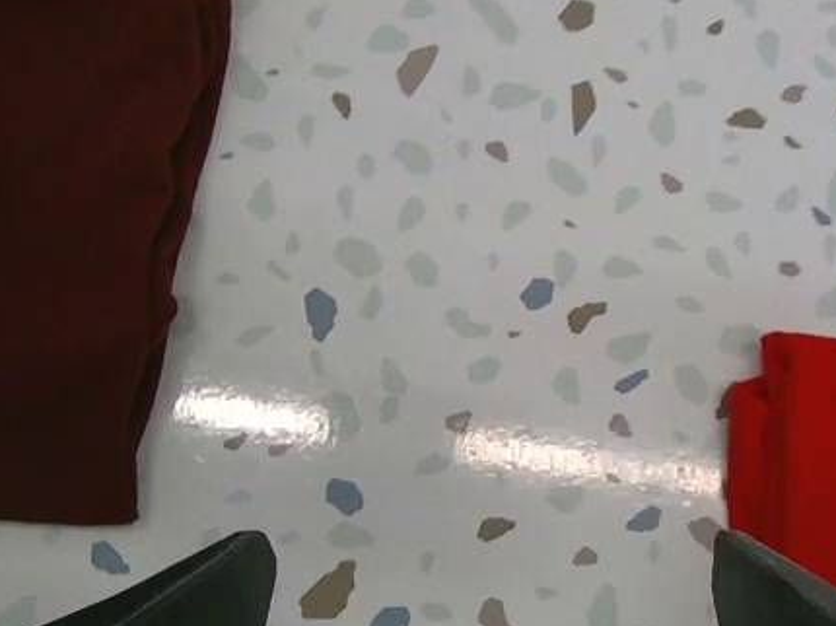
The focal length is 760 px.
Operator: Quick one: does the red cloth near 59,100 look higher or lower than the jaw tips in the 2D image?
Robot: The red cloth near 59,100 is higher in the 2D image.
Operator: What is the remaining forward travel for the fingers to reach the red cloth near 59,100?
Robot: About 19 cm.
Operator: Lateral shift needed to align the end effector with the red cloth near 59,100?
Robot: From here, 16 cm left.
